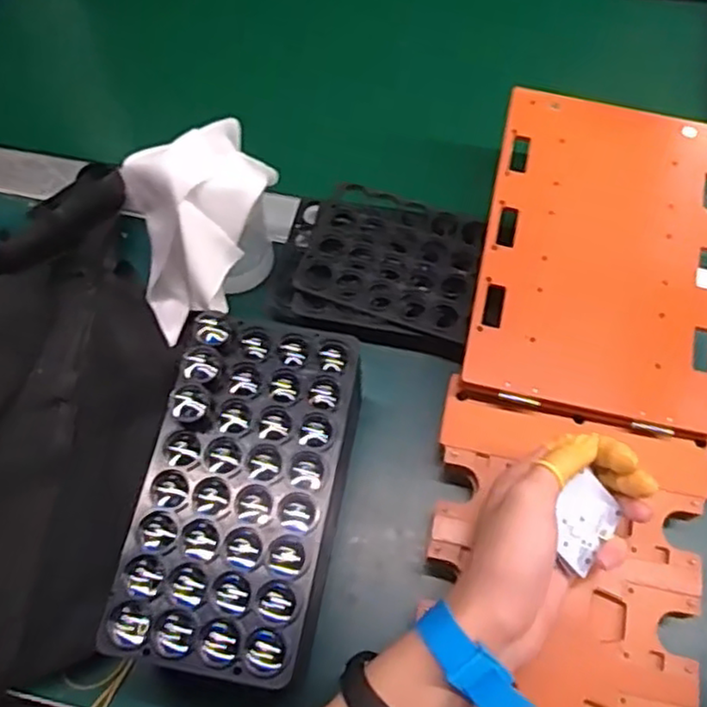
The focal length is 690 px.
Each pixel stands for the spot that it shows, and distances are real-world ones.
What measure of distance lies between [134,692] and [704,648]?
0.347 m

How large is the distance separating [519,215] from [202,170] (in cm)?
21.1

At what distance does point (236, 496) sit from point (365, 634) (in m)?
0.129

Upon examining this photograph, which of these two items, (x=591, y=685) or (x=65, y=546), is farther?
(x=65, y=546)

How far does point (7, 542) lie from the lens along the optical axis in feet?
1.404

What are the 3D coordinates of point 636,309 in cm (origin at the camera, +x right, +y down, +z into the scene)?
(18.4, -2.8, 44.9)

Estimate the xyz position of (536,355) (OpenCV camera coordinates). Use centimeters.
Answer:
(11.7, 0.1, 43.8)

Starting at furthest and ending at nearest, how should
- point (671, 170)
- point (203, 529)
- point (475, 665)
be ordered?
point (671, 170) → point (203, 529) → point (475, 665)

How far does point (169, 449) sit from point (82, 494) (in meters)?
0.113

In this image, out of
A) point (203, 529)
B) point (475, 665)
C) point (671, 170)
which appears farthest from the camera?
point (671, 170)

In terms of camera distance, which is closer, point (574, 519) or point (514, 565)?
point (514, 565)

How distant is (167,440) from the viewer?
1.267 feet

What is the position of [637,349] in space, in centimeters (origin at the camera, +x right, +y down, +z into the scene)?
(18.2, -0.2, 43.9)

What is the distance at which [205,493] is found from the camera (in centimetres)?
37.2

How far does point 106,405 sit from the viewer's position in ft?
1.563

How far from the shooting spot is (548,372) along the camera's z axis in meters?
0.434

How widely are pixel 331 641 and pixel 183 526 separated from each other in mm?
126

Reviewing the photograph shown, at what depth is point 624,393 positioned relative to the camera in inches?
16.89

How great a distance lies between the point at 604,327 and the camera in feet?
1.458

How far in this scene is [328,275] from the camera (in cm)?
49.6

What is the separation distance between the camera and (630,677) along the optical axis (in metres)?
0.376

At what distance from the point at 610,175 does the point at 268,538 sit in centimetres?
33.9
